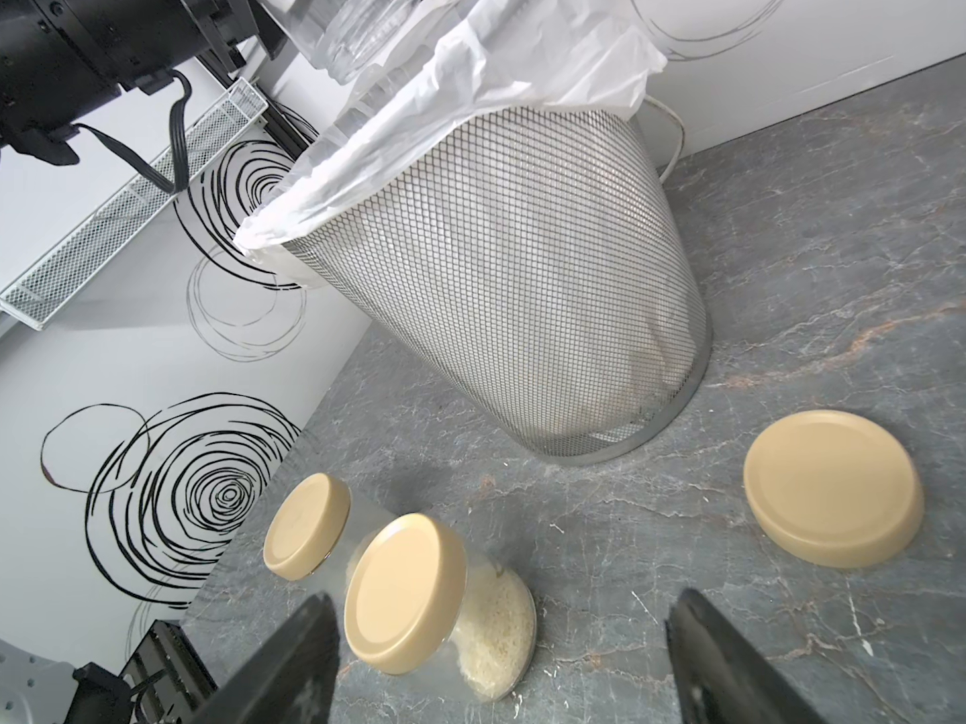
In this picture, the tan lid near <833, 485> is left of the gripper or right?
Hmm, right.
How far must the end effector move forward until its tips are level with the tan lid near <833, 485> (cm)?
Around 13.4 centimetres to go.
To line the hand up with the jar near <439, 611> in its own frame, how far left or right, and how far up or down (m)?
To line the gripper up with the jar near <439, 611> in its own frame, it should move 0.038 metres to the left and 0.145 metres down.
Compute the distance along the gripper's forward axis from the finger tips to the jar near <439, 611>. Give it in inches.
The jar near <439, 611> is 4.1 inches ahead.
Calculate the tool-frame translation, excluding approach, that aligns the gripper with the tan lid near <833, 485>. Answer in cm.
Shift 18.2 centimetres to the right and 8.4 centimetres down.
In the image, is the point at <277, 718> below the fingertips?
Yes.
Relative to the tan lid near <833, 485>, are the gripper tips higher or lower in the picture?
The gripper tips are lower in the picture.
